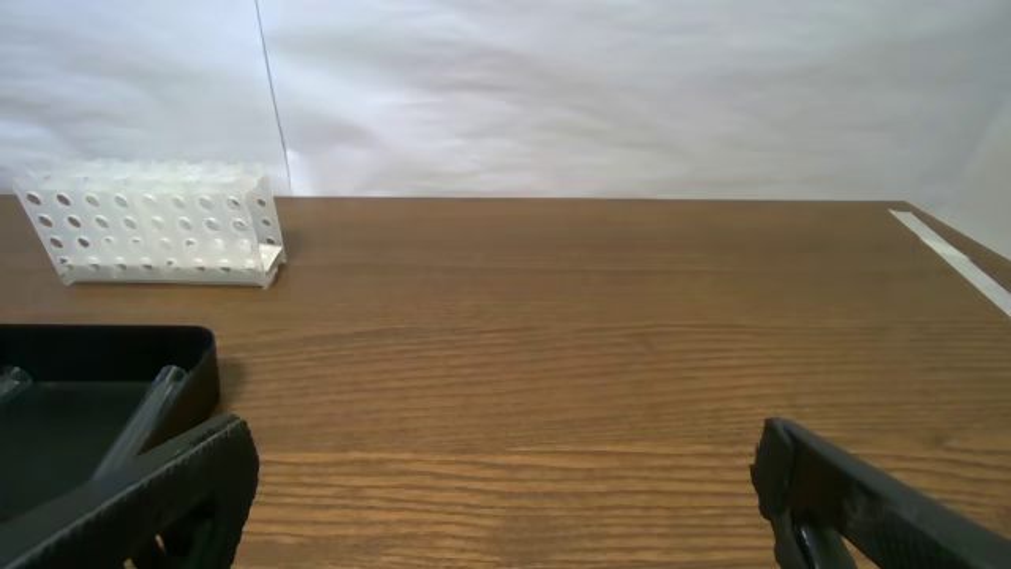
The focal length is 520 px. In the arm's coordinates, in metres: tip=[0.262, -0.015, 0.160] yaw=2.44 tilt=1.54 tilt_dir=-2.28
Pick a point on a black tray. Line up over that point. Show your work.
Black tray: at (92, 365)
Where the gripper would land: below the picture
Error right in the picture ≈ -0.269 m
Error up in the picture ≈ 0.191 m
Picture right, in the arm's axes = (cos(yaw), sin(yaw)) = (cos(2.44), sin(2.44)) = (-0.764, 0.645)
Picture up, in the arm's axes = (-sin(yaw), cos(yaw)) = (-0.645, -0.764)
Move = error right * picture right + error up * picture up = -0.269 * (-0.764, 0.645) + 0.191 * (-0.645, -0.764) = (0.082, -0.319) m
Target = tip + move = (0.262, -0.015) + (0.082, -0.319) = (0.344, -0.334) m
Length of the move = sqrt(0.082^2 + (-0.319)^2) = 0.329 m
Lined up to begin with (within 0.02 m)? 0.329 >= 0.02, so no
